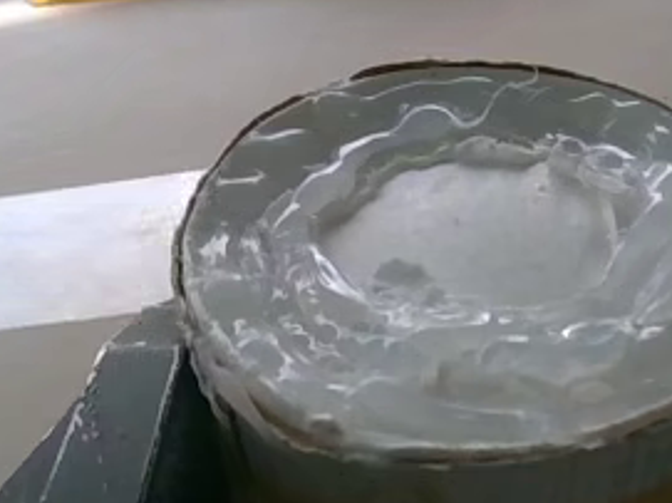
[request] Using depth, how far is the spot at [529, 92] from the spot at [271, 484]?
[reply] 45 mm
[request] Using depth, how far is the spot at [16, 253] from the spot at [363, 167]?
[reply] 195 mm
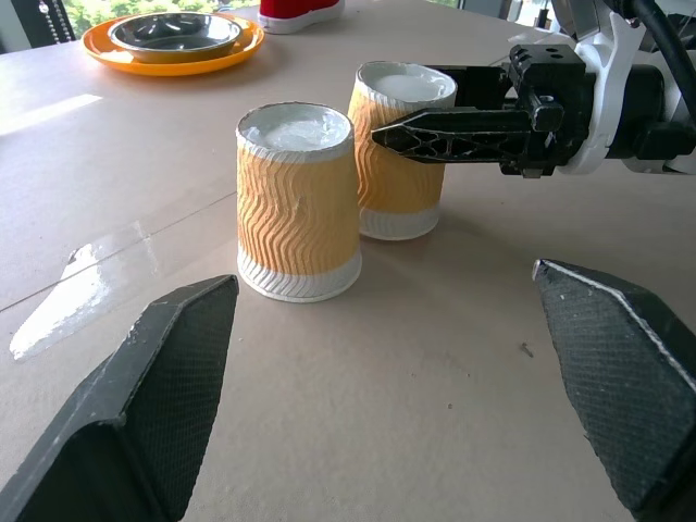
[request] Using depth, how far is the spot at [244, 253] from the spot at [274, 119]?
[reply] 75 mm
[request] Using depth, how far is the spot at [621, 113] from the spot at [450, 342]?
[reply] 139 mm
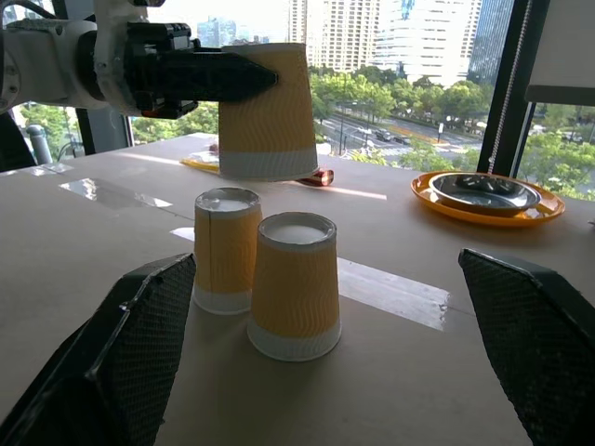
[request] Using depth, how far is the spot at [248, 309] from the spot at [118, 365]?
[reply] 251 mm
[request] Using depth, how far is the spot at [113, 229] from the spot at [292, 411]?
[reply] 333 mm
